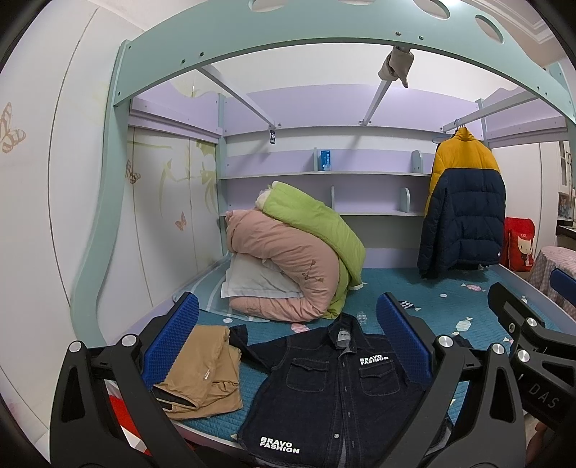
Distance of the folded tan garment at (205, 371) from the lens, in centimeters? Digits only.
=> 43
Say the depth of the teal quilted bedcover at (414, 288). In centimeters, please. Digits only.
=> 105
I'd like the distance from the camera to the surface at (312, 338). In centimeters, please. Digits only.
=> 74
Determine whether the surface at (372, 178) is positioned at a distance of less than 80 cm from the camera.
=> no
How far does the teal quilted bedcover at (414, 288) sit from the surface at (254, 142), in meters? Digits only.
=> 1.32
